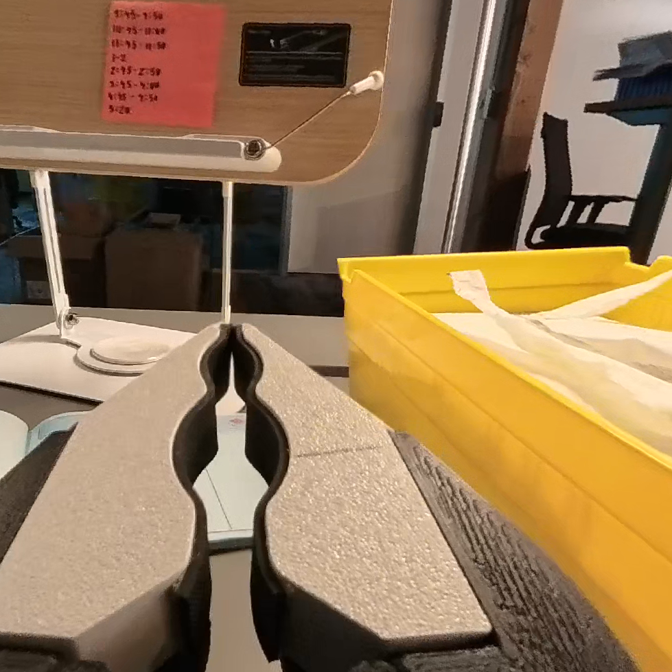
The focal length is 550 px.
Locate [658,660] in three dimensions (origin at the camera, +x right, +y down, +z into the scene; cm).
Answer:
(8.1, 8.6, 15.7)

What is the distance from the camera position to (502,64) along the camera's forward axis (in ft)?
9.209

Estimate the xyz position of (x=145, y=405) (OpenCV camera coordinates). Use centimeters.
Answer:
(-3.6, 1.3, 9.7)

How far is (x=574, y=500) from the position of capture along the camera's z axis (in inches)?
7.18

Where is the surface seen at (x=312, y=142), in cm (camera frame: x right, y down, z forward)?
(-2.2, -12.5, 37.9)

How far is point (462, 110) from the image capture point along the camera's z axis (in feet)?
13.437

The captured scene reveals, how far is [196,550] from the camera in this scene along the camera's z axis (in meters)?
0.070

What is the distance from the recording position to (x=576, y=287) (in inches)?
17.15

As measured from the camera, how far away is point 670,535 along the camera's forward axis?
149 millimetres

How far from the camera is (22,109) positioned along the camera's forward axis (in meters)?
0.363

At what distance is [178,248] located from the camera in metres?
2.782

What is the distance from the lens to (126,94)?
1.211 feet
